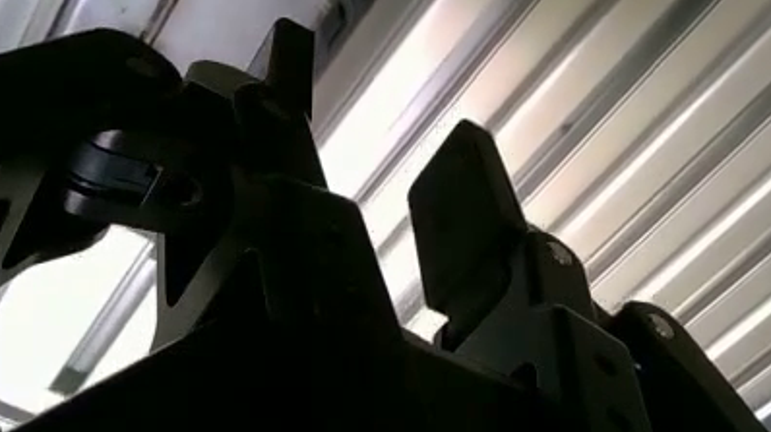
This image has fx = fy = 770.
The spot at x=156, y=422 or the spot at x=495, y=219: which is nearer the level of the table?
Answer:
spot at x=495, y=219
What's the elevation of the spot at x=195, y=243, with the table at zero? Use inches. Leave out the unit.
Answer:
3.9
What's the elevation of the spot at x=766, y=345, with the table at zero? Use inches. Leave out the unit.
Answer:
0.0
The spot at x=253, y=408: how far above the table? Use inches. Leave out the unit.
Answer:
5.2
